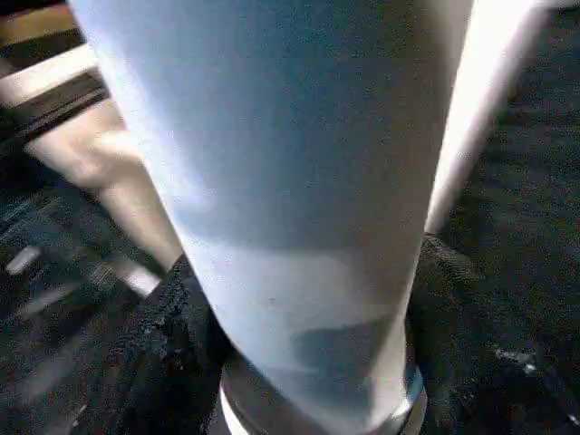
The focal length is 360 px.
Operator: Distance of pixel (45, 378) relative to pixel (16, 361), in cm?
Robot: 1.9
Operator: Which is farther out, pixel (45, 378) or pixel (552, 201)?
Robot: pixel (552, 201)
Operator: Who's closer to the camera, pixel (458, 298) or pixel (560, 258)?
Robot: pixel (458, 298)
